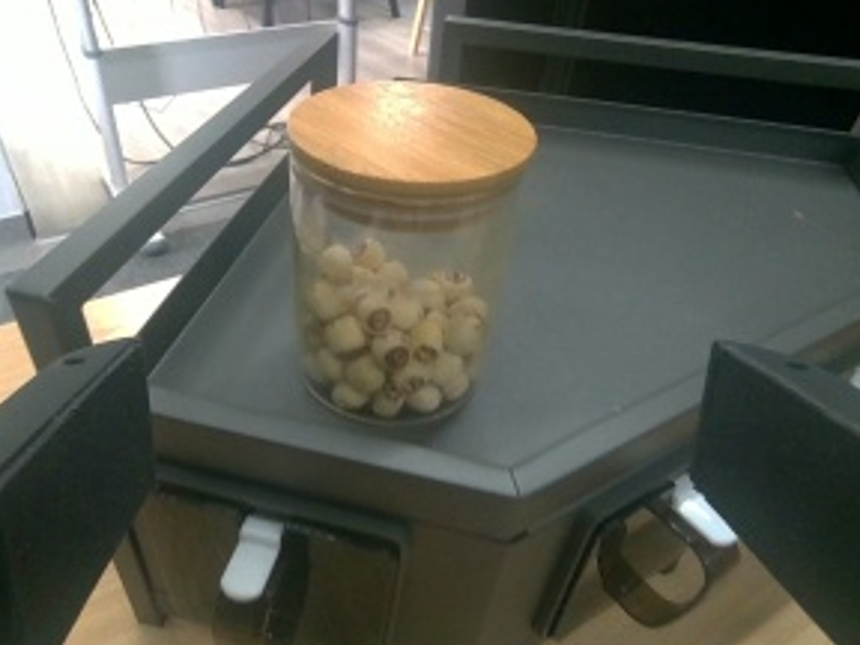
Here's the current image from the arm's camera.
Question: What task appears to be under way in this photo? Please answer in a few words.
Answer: Possibly picking up a jar

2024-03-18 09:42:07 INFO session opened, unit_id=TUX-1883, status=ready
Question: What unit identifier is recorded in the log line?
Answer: The recorded unit identifier is TUX-1883.

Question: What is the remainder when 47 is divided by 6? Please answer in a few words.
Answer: The remainder is five

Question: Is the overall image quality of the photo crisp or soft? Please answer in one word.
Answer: Soft

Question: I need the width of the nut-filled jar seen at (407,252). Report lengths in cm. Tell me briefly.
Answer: Close to 5.5 centimetres.

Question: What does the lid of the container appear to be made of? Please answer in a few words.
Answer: Light brown wood

